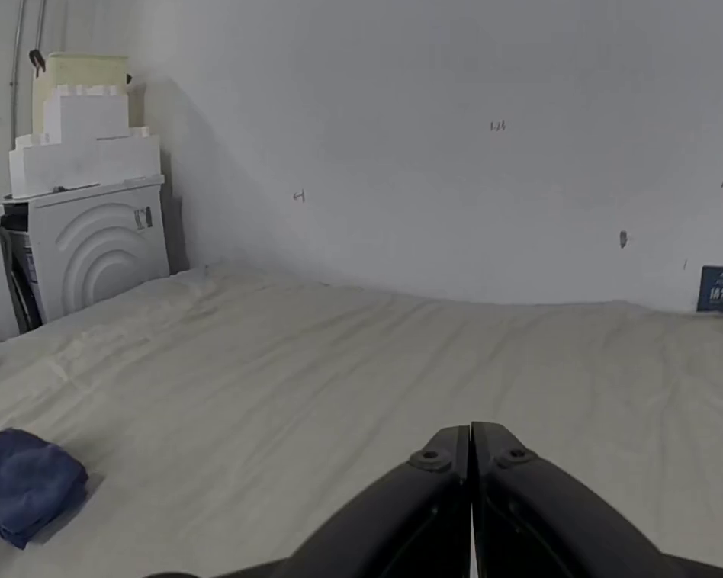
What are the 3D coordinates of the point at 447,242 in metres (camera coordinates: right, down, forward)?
(0.237, -0.130, 1.186)

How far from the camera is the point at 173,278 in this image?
4.712 feet

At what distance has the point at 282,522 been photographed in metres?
0.471

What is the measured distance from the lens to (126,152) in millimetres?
1443

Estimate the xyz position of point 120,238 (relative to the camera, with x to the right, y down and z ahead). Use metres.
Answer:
(-0.875, -0.153, 1.428)

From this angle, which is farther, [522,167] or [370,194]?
[370,194]

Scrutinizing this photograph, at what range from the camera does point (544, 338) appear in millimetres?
850

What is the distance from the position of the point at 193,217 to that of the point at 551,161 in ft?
4.475

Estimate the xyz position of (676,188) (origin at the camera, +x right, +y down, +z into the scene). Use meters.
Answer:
(0.763, -0.238, 0.841)

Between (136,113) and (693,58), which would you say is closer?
(693,58)

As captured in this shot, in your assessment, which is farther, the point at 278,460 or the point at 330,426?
the point at 330,426

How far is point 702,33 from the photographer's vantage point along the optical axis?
0.686 m

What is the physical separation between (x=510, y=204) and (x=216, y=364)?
805 mm

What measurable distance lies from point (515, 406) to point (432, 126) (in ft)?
2.599

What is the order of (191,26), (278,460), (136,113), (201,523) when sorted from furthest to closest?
1. (136,113)
2. (191,26)
3. (278,460)
4. (201,523)

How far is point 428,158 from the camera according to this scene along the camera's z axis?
1.145 m

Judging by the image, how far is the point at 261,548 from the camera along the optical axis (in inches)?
17.10

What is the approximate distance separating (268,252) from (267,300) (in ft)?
1.187

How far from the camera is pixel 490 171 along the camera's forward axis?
1071 mm

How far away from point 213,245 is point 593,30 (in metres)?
1.494

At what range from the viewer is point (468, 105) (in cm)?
104.6

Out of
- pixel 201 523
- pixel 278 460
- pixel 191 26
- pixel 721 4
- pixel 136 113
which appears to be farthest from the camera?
pixel 136 113

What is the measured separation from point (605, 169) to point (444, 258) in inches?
19.95
